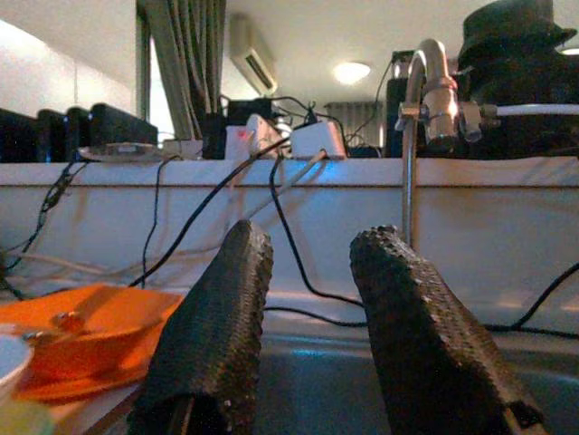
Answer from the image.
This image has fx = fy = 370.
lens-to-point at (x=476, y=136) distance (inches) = 11.8
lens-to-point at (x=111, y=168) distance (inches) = 22.3
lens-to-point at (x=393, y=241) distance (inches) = 3.6
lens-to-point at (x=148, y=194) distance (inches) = 22.3
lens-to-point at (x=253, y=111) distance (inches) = 23.0
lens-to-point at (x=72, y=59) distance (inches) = 41.0
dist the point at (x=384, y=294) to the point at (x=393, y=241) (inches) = 0.6
